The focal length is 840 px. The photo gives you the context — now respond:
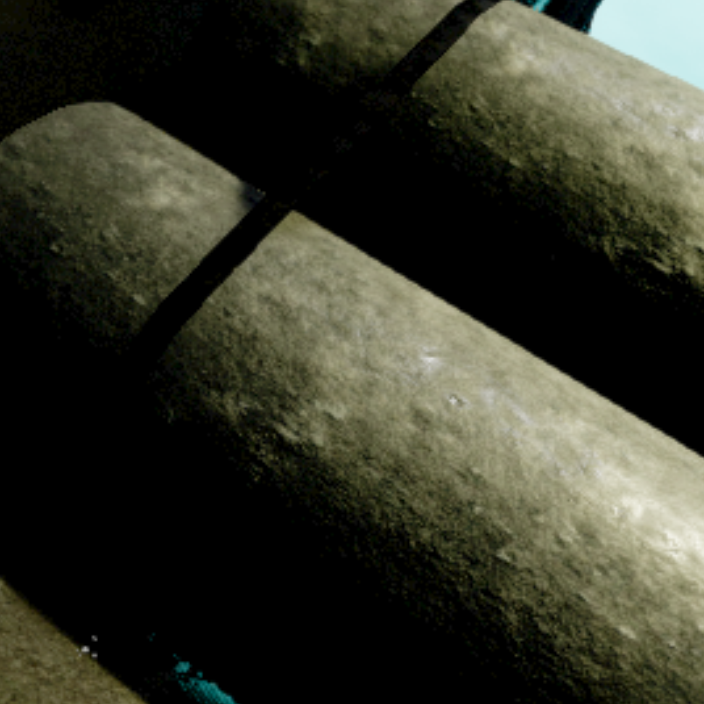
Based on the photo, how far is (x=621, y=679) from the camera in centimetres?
288

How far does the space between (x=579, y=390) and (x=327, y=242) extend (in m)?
1.22

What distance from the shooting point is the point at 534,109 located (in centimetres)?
419

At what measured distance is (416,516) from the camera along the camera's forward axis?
9.91ft

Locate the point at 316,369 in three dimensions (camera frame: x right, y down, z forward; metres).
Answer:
(-0.16, 0.06, 3.21)

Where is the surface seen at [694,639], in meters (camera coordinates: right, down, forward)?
(1.08, 0.94, 2.94)

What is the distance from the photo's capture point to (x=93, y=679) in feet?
9.67

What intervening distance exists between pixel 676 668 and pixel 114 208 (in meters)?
2.65

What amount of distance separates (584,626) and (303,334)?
4.60 feet

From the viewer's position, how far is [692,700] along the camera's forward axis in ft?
9.40

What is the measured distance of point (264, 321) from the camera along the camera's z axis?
327cm

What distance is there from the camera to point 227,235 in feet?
11.3

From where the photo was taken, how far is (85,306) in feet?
10.7

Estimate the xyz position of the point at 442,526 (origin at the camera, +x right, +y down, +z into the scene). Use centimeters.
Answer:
(29, 61, 301)

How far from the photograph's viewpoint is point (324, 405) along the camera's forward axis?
3.14m
